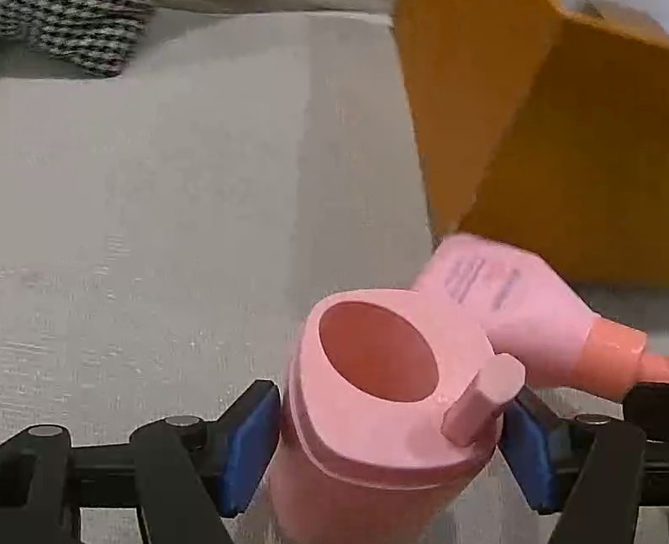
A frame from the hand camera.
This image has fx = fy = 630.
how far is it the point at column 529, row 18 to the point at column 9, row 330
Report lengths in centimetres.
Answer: 20.9
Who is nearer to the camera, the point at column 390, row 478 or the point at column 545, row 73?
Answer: point at column 390, row 478
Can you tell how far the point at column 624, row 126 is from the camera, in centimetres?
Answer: 18.4
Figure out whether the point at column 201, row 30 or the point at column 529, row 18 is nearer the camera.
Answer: point at column 529, row 18
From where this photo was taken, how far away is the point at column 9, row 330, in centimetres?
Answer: 20.9
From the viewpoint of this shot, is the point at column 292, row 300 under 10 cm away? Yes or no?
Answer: No.
